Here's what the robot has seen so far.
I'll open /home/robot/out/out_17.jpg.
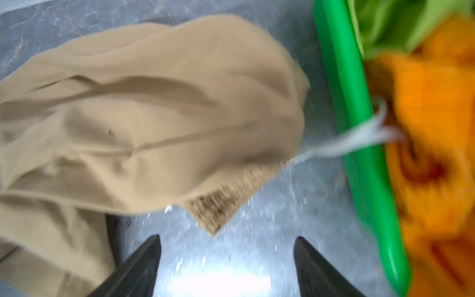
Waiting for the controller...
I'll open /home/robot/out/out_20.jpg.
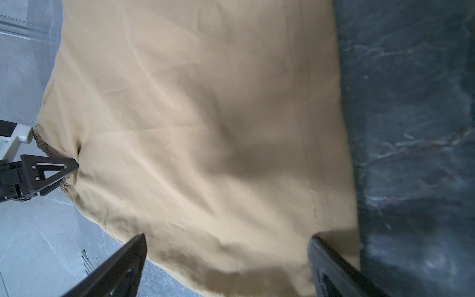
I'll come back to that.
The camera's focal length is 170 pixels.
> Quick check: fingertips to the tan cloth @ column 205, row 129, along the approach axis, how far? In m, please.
0.045 metres
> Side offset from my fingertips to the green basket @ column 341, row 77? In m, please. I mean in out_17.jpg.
right: 0.090 metres
